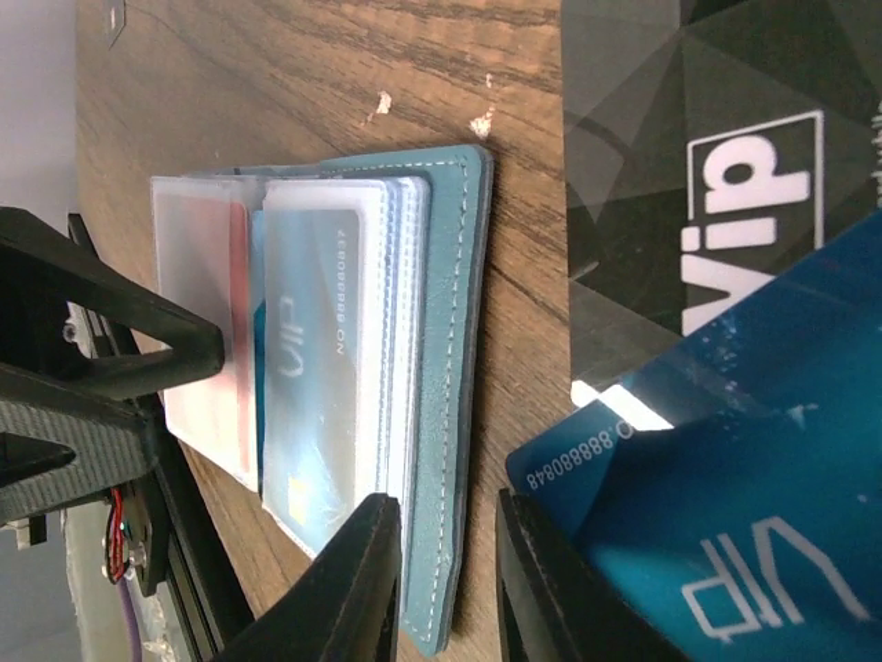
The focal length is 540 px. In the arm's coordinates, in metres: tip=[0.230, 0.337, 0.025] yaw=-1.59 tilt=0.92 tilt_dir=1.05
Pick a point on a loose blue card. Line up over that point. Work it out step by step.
Loose blue card: at (717, 538)
Going straight down, the gripper lands at: (495, 508)
Offset right in the picture ~ 0.041 m
Offset up in the picture ~ 0.008 m (as if seen from straight overhead; perspective puts the point's pixel below the landing spot)
Picture right, in the arm's axes = (cos(yaw), sin(yaw)) = (cos(-1.59), sin(-1.59)) = (-0.019, -1.000)
Picture up, in the arm's axes = (-sin(yaw), cos(yaw)) = (1.000, -0.019)
Move = offset right * picture right + offset up * picture up = 0.041 * (-0.019, -1.000) + 0.008 * (1.000, -0.019) = (0.007, -0.041) m
New position = tip + move = (0.230, 0.337) + (0.007, -0.041) = (0.237, 0.296) m
Distance to move = sqrt(0.007**2 + (-0.041)**2) = 0.042 m
Lined up to begin with (within 0.02 m)? 0.042 >= 0.02, so no
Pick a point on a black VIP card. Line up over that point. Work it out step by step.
Black VIP card: at (689, 138)
Going straight down, the gripper lands at: (495, 508)
Offset right in the picture ~ 0.037 m
Offset up in the picture ~ 0.061 m
Picture right, in the arm's axes = (cos(yaw), sin(yaw)) = (cos(-1.59), sin(-1.59)) = (-0.019, -1.000)
Picture up, in the arm's axes = (-sin(yaw), cos(yaw)) = (1.000, -0.019)
Move = offset right * picture right + offset up * picture up = 0.037 * (-0.019, -1.000) + 0.061 * (1.000, -0.019) = (0.060, -0.038) m
New position = tip + move = (0.230, 0.337) + (0.060, -0.038) = (0.290, 0.299) m
Distance to move = sqrt(0.060**2 + (-0.038)**2) = 0.071 m
Lined up to begin with (within 0.02 m)? 0.071 >= 0.02, so no
